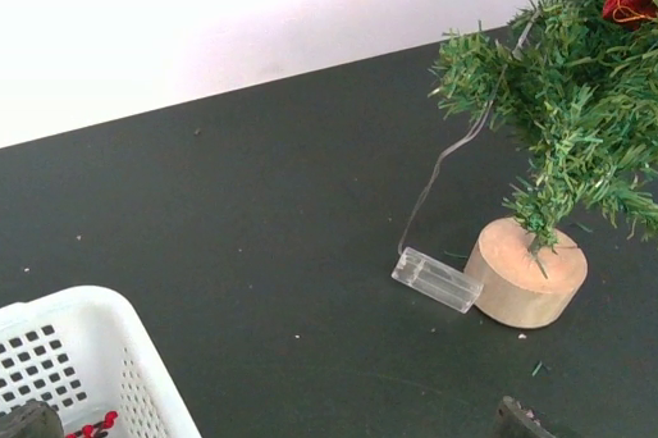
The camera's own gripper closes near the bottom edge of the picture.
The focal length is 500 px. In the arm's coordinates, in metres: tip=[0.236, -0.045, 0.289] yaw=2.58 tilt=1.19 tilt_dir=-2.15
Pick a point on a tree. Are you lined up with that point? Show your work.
Tree: pixel (583, 87)
Spot straight below the gripper: below the picture
Gap right in the picture ~ 0.166 m
Gap up in the picture ~ 0.215 m
Picture right, in the arm's axes = (cos(yaw), sin(yaw)) = (cos(2.58), sin(2.58)) = (-0.846, 0.533)
Picture up, in the arm's axes = (-sin(yaw), cos(yaw)) = (-0.533, -0.846)
Move = gap right * picture right + gap up * picture up = 0.166 * (-0.846, 0.533) + 0.215 * (-0.533, -0.846) = (-0.255, -0.093) m
Goal = tip + move = (0.236, -0.045) + (-0.255, -0.093) = (-0.019, -0.138) m
Distance to move = sqrt((-0.255)**2 + (-0.093)**2) = 0.271 m
Lined up (within 0.02 m)? 0.271 >= 0.02, so no
